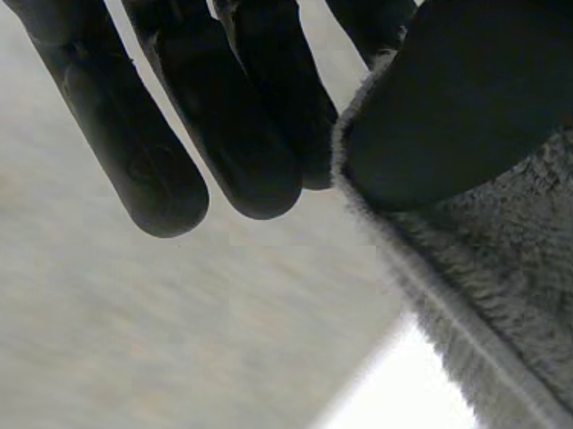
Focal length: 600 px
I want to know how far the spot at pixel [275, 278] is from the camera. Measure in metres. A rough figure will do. 0.65 m.
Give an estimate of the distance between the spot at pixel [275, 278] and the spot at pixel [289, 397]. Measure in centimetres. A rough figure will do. 13 cm.
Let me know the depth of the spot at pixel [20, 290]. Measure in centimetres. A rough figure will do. 61 cm.
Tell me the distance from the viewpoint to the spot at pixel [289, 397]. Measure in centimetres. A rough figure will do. 65 cm.
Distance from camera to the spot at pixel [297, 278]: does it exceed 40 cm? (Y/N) Y.
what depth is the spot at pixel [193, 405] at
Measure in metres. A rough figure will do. 0.63 m.
